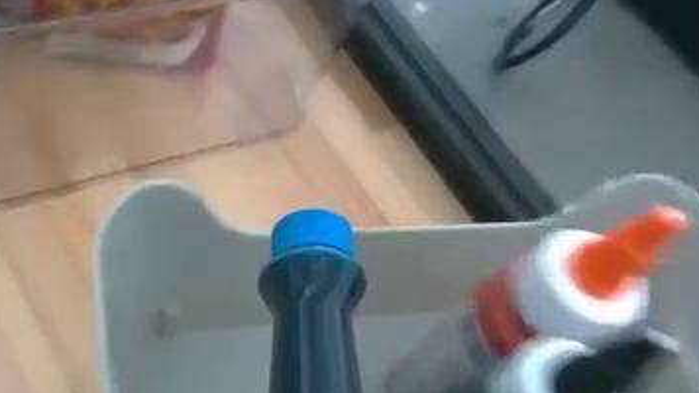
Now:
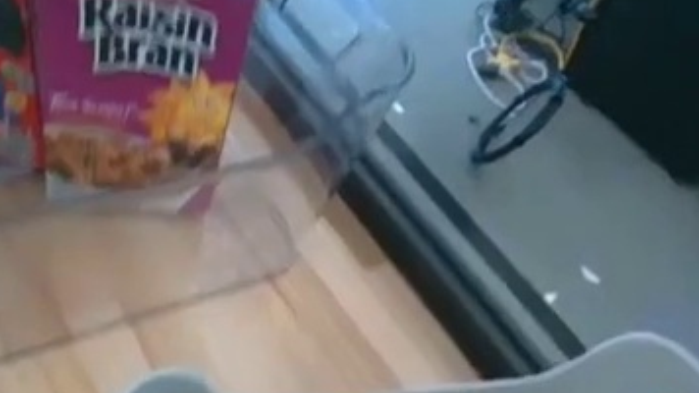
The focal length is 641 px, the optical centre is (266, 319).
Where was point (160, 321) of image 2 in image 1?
[163, 174]
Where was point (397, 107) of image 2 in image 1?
[418, 4]
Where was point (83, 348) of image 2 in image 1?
[88, 197]
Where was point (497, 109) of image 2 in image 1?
[527, 8]
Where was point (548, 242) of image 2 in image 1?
[570, 152]
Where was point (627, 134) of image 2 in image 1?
[662, 38]
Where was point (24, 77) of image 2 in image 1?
out of view
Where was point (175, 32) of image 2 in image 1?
out of view
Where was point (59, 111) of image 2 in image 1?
out of view
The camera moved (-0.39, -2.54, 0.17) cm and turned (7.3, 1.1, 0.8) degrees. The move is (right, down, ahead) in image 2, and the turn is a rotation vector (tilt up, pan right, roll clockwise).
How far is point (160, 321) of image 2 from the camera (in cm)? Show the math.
Same point in image 1: (163, 174)
Lens distortion: small
Without the rotation = (163, 174) rotated by (-7.3, -1.1, -0.8) degrees = (151, 259)
Disparity in y = 259 − 321 = -62 px
Pixels from centre = 259 − 319 = -60 px
Depth = (focal length × move down − pixels from centre × move ahead) / disparity = (641 × (-2.54) − (-60) × 0.17) / (-62) = (-1628.14 − (-10.2)) / (-62) = -1617.94 / (-62) = 26.1 cm
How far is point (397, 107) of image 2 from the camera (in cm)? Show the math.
Same point in image 1: (418, 4)
Lens distortion: small
Without the rotation = (418, 4) rotated by (-7.3, -1.1, -0.8) degrees = (394, 99)
Disparity in y = 99 − 107 = -8 px, too small to triangulate
Estimated depth ≈ 187.1 cm
